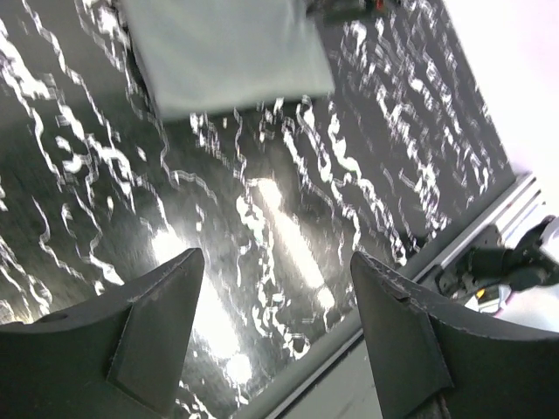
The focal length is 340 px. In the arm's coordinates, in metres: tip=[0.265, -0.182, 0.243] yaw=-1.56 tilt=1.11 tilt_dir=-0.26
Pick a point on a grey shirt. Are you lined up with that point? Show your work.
Grey shirt: pixel (228, 52)
Where the gripper would land, going straight down: (169, 264)
Offset right in the picture ≈ 0.041 m
Offset up in the picture ≈ 0.234 m
Picture right, in the arm's axes = (cos(yaw), sin(yaw)) = (cos(-1.56), sin(-1.56)) = (0.011, -1.000)
Picture up, in the arm's axes = (-sin(yaw), cos(yaw)) = (1.000, 0.011)
Move = offset right × picture right + offset up × picture up = 0.041 × (0.011, -1.000) + 0.234 × (1.000, 0.011) = (0.234, -0.038) m
Goal = tip + move = (0.265, -0.182) + (0.234, -0.038) = (0.499, -0.220) m
Length of the move = √(0.234² + (-0.038)²) = 0.237 m
Lined up (within 0.02 m)? 0.237 ≥ 0.02, so no
